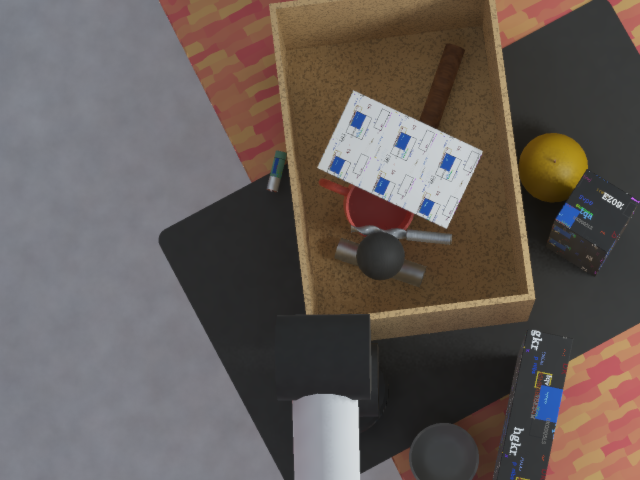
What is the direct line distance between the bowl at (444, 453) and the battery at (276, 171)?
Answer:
~1.3 feet
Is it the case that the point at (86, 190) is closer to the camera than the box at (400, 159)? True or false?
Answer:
false
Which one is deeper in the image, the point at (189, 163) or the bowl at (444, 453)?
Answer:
That would be the point at (189, 163).
